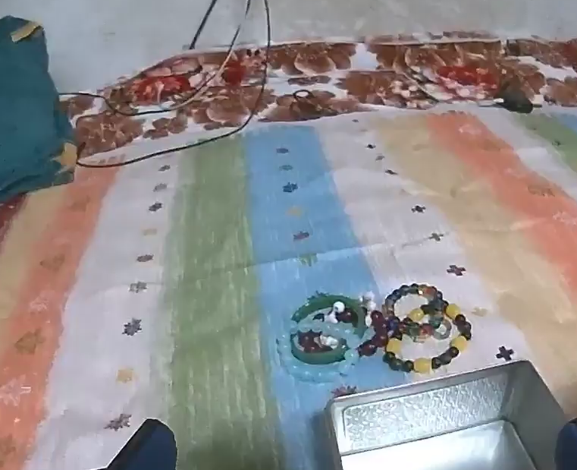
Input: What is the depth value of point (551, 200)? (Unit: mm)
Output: 559 mm.
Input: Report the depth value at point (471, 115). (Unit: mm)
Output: 831 mm.
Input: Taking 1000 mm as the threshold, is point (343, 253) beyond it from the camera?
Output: No.
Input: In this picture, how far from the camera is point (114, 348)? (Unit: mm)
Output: 421 mm.
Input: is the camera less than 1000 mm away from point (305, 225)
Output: Yes.
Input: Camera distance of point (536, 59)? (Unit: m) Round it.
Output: 0.99 m.
